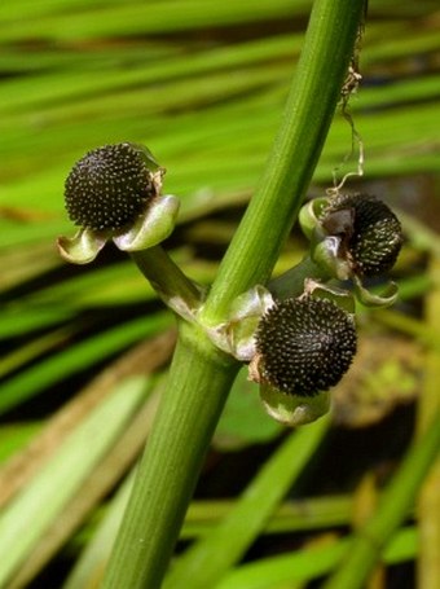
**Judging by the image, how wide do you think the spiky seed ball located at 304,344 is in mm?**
12 millimetres

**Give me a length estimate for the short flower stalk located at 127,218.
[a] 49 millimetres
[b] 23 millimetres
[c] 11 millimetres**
[b] 23 millimetres

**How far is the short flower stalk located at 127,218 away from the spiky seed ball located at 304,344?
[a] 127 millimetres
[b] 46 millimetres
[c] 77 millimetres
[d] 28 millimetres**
[d] 28 millimetres

